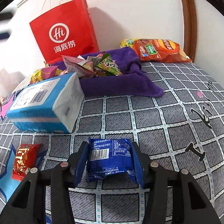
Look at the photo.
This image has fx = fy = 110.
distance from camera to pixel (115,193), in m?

0.082 m

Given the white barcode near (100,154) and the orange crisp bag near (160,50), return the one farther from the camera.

the orange crisp bag

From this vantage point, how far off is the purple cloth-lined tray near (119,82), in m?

0.173 m

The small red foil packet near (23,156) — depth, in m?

0.103 m

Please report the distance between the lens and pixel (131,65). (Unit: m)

0.207 m

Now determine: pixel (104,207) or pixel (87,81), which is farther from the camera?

pixel (87,81)

